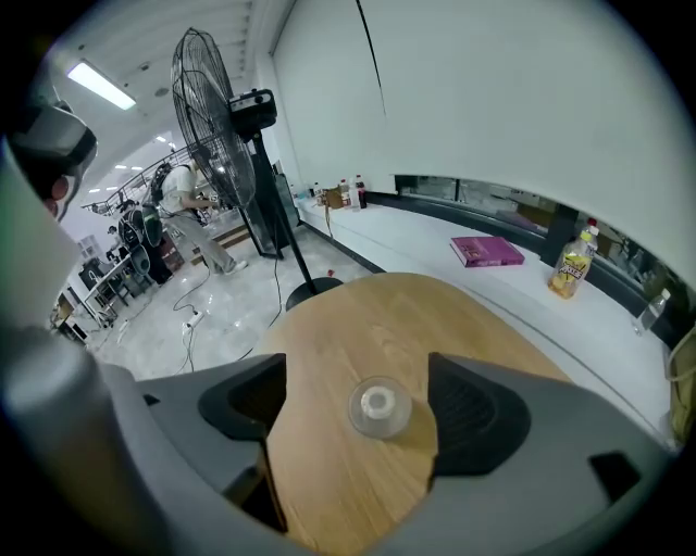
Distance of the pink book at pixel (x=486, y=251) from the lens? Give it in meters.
0.49 meters
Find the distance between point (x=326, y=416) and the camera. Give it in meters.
0.20 meters
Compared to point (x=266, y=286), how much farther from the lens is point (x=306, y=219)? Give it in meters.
0.79 meters
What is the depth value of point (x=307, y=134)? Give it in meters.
1.34 meters
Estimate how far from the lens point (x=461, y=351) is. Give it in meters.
0.24 meters
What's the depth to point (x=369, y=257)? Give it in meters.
1.11 meters
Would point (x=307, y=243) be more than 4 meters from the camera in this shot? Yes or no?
No
